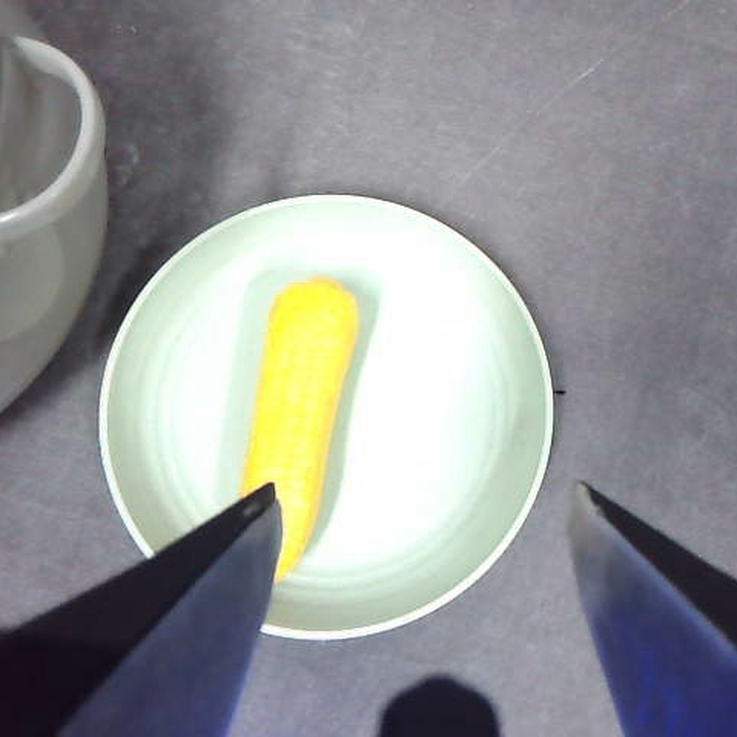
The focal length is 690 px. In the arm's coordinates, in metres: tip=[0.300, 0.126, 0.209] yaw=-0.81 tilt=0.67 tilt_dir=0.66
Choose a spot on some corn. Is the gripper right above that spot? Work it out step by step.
Corn: at (312, 330)
Spot straight below the gripper: (386, 543)
Gap right in the picture ≈ -0.037 m
Gap up in the picture ≈ 0.088 m
Picture right, in the arm's axes = (cos(yaw), sin(yaw)) = (cos(-0.81), sin(-0.81)) = (0.689, -0.724)
Picture up, in the arm's axes = (-sin(yaw), cos(yaw)) = (0.724, 0.689)
Move = gap right × picture right + gap up × picture up = -0.037 × (0.689, -0.724) + 0.088 × (0.724, 0.689) = (0.038, 0.087) m
New position = tip + move = (0.300, 0.126) + (0.038, 0.087) = (0.338, 0.213) m
Distance to move = √(0.038² + 0.087²) = 0.095 m
Lined up (within 0.02 m)? 0.095 ≥ 0.02, so no
